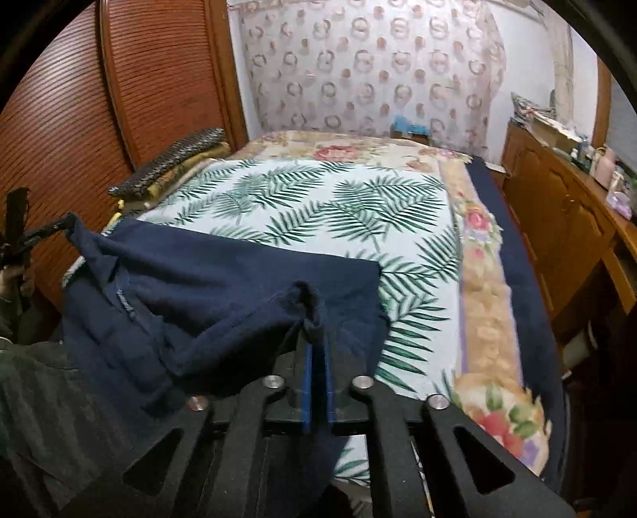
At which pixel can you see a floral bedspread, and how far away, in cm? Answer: (478, 303), 46.7 cm
